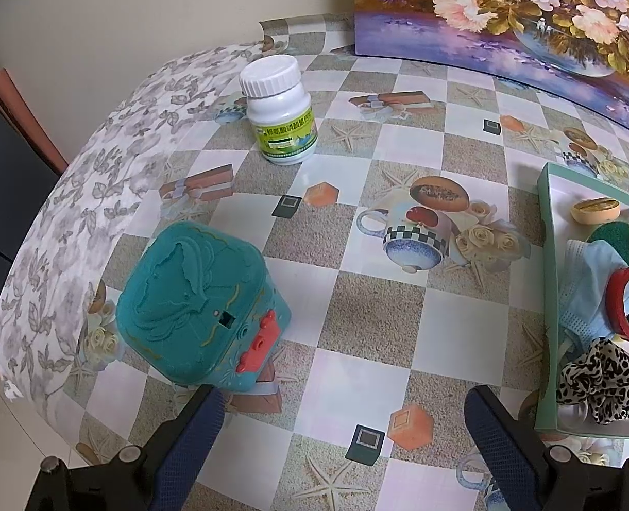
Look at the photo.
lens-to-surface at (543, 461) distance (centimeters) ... 5.2
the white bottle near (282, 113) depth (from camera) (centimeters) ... 25.2
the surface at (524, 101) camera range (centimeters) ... 32.0
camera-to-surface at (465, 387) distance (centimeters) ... 18.1
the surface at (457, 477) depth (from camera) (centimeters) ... 15.1
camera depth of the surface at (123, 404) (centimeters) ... 21.7
